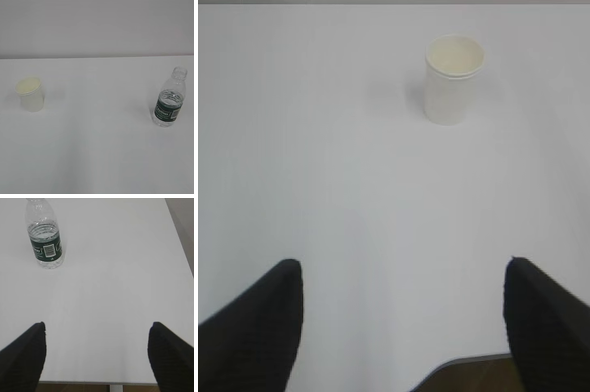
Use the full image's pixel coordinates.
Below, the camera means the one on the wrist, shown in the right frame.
Operator: Range to the spot at pixel [548, 17]?
1. 67 cm
2. 37 cm
Robot: 1
Operator: Is distance camera to the paper cup at [453, 78] smaller than 20 cm?
1. Yes
2. No
Robot: 2
Operator: Of the spot at pixel [395, 265] and the spot at pixel [395, 78], which lies nearer to the camera?
1. the spot at pixel [395, 78]
2. the spot at pixel [395, 265]
Robot: 2
